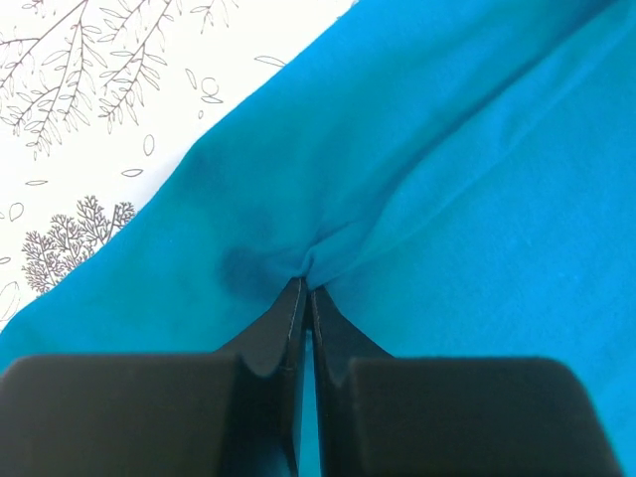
Query: Estimate how far pixel (209, 364) lies from pixel (55, 347) in the physical scene. Measure in centimetres. Leave out the unit.
Result: 16.2
Query: camera to pixel (59, 31) distance pls
Measure in centimetres. Leave out the unit.
Result: 12.7
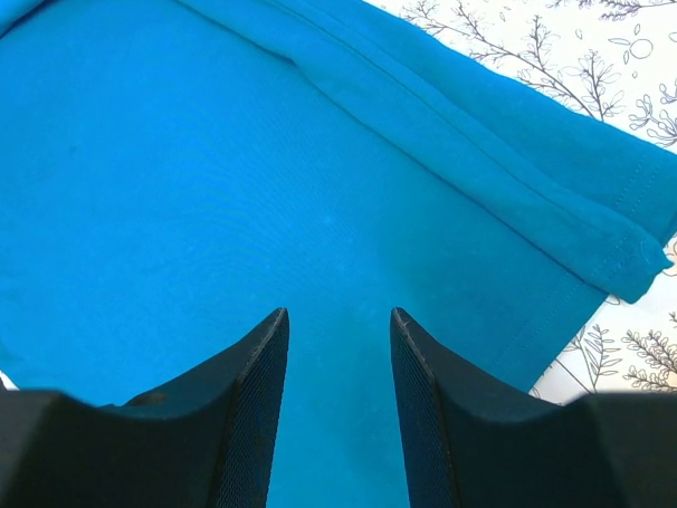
Query: Estimate how far pixel (160, 166) lies from pixel (637, 260) in the physical scene. Measure in centimetres. Leave out the unit.
Result: 27.3
Query: camera to pixel (425, 360) distance pls
Measure in centimetres. Leave out the unit.
Result: 9.6
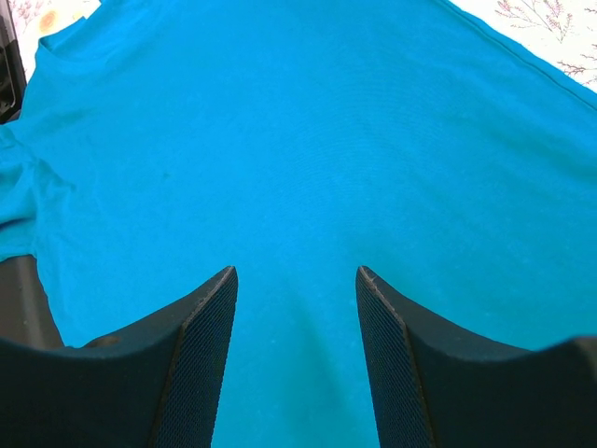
Query: Estimate how far pixel (118, 183) lies from pixel (531, 204) in the physical scene. Measure in centimetres. Leave out the unit.
Result: 35.0
Query: camera to pixel (531, 204) distance pls
Measure in centimetres. Leave out the unit.
Result: 22.9
